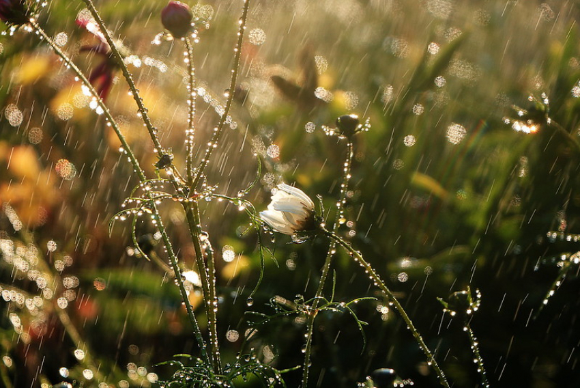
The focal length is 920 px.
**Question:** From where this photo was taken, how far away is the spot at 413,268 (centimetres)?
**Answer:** approx. 60.8 cm

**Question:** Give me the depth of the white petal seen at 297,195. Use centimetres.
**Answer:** approx. 48.6 cm

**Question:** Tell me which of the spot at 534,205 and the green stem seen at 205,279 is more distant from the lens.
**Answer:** the spot at 534,205

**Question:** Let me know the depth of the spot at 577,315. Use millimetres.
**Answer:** approx. 569 mm

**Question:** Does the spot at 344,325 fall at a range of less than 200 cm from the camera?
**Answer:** yes

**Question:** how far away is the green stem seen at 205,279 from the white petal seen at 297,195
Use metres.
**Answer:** approx. 0.074 m

